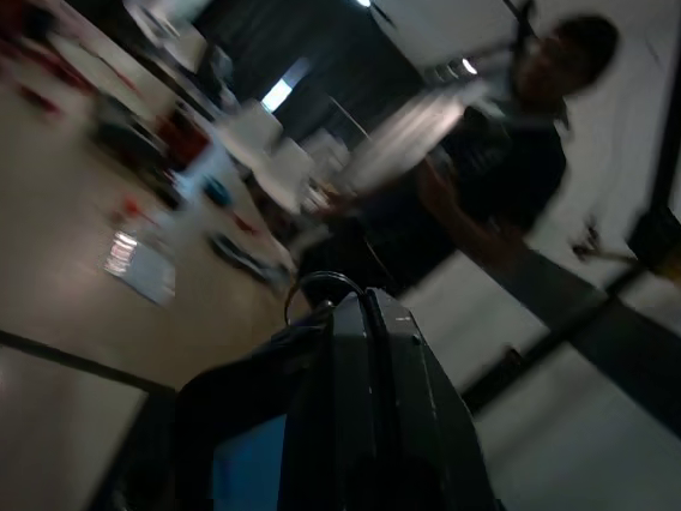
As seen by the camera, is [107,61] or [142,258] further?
[107,61]

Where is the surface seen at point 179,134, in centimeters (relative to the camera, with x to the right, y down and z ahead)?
(-24.1, -18.0, 70.9)

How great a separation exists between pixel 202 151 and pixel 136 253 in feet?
1.067

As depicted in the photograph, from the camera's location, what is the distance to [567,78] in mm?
1154

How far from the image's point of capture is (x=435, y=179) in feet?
3.836

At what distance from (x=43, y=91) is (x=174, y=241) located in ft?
0.831

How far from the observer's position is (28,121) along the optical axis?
481mm

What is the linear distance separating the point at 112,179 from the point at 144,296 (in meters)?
0.199

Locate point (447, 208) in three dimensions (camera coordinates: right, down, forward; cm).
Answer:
(26.2, -11.5, 117.0)

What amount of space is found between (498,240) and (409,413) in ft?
3.841

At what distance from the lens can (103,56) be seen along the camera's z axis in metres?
0.939

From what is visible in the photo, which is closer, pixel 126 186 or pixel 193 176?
pixel 126 186

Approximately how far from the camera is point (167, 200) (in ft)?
2.012

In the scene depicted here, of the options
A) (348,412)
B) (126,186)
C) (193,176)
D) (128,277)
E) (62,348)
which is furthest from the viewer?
(193,176)

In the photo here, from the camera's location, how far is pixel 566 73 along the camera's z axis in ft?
3.771

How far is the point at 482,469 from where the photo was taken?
67 mm

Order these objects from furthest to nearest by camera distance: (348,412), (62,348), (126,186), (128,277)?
(126,186)
(128,277)
(62,348)
(348,412)

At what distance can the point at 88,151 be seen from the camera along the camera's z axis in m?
0.540

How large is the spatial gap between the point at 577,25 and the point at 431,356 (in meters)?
1.309

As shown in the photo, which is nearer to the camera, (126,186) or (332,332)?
(332,332)

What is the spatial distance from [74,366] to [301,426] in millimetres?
259

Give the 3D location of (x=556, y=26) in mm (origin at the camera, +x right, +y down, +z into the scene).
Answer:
(529, -559, 1168)

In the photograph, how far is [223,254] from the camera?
62.7cm
